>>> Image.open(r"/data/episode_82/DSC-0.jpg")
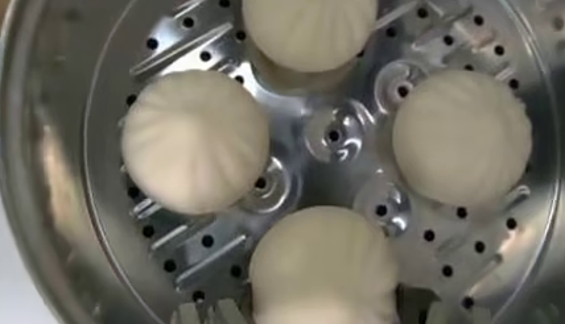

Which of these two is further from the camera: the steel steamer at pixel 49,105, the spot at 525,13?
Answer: The spot at 525,13
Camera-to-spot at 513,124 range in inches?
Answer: Approximately 8.5 inches
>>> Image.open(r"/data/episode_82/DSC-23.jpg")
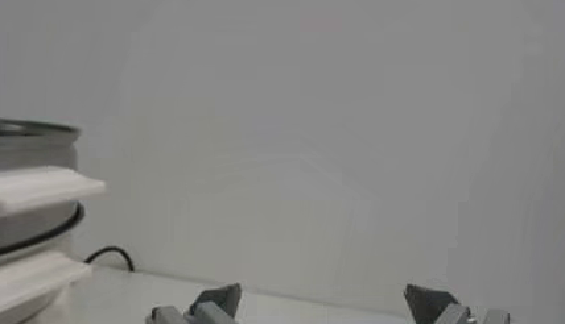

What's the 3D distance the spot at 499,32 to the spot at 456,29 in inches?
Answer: Approximately 1.9 inches
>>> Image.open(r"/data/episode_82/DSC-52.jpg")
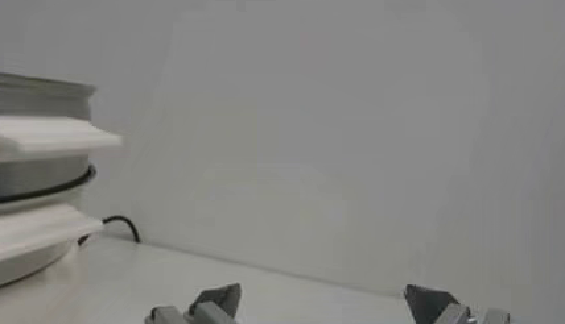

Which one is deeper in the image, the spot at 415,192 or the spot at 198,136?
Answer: The spot at 198,136
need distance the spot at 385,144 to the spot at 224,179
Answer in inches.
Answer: Approximately 8.8 inches
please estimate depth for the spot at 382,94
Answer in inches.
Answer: Approximately 20.6 inches
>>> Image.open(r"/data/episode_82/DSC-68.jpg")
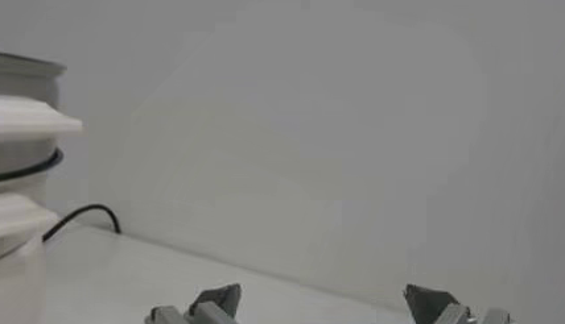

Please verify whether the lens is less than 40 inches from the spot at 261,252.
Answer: Yes
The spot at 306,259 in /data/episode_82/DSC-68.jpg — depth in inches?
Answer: Approximately 21.2 inches
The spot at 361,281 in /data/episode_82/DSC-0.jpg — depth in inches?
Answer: Approximately 8.4 inches
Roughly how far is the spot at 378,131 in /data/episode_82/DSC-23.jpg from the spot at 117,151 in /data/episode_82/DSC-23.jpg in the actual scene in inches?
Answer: Approximately 14.7 inches
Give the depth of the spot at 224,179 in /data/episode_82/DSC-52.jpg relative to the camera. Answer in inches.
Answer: Approximately 23.5 inches
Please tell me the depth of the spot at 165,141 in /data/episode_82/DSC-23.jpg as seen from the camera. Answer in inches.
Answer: Approximately 24.3 inches
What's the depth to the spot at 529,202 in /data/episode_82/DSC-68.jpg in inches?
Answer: Approximately 17.8 inches
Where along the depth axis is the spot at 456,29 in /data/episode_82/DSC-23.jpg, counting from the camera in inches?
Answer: Approximately 19.5 inches
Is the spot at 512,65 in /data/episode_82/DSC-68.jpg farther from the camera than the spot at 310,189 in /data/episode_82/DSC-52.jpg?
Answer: No
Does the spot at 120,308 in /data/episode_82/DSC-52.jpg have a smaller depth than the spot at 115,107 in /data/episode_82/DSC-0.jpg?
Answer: No
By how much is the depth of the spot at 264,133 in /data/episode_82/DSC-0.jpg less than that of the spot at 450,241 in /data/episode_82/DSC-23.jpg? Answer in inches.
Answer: 11.4 inches
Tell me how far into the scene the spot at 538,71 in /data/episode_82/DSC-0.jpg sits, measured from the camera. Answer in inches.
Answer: Approximately 10.2 inches
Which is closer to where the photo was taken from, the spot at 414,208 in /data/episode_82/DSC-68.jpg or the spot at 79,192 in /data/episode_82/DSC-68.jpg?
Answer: The spot at 414,208 in /data/episode_82/DSC-68.jpg
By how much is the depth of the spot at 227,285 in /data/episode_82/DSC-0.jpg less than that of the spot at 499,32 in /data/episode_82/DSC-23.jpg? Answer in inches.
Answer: 9.3 inches
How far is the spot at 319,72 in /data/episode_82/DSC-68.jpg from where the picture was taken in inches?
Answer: Approximately 20.3 inches
